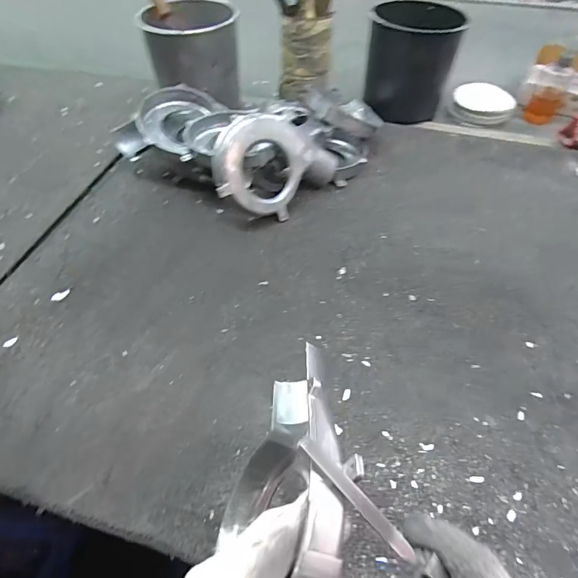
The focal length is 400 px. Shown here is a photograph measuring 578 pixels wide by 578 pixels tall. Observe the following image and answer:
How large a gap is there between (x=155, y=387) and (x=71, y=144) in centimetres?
57.1

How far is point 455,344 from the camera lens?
0.495 metres

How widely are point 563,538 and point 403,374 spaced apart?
20.0 centimetres

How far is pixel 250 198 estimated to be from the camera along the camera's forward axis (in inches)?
23.67

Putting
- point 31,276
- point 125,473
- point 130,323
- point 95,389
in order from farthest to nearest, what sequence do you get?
point 31,276, point 130,323, point 95,389, point 125,473

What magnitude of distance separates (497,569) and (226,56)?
84.2 cm

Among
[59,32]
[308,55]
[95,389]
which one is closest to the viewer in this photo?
[95,389]

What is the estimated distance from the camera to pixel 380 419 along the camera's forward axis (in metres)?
0.434

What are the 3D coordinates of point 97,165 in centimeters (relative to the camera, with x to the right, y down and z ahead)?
(-34.8, -22.4, 73.4)

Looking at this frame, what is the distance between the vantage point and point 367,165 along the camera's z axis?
0.725m

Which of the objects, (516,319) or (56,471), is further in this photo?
(516,319)

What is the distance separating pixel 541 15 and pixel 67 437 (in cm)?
168.1

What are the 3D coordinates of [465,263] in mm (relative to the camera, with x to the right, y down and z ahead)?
(253, -36, 579)

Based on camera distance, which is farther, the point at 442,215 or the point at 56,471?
the point at 442,215

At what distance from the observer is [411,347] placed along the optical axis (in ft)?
1.612

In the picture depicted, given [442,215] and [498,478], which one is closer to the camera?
[498,478]

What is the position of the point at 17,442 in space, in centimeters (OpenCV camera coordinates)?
(-28.2, 15.9, 41.8)

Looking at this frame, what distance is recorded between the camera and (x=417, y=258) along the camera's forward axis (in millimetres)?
583

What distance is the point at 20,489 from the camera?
0.389 meters

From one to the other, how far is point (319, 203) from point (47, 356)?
0.447 meters

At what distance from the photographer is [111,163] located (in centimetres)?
73.8

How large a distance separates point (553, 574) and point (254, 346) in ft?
1.165

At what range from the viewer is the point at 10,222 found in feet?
2.090
